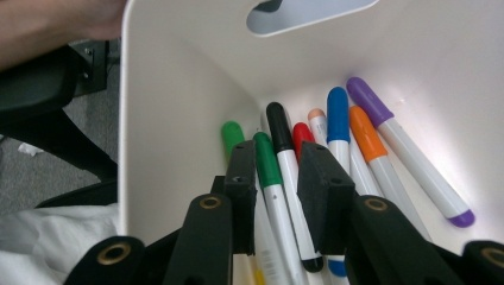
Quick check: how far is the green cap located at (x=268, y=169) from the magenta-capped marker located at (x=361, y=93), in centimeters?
Around 9.8 cm, point to point.
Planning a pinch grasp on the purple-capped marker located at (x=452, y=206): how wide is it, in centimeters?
Something like 1.4 cm.
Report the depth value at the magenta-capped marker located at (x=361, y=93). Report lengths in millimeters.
Its depth is about 208 mm.
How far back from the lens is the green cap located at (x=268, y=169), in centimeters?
The camera is 19.8 cm from the green cap located at (x=268, y=169).
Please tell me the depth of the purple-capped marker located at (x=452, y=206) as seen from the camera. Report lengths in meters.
0.178 m or so.
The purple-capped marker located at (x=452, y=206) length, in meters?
It's 0.132 m long.
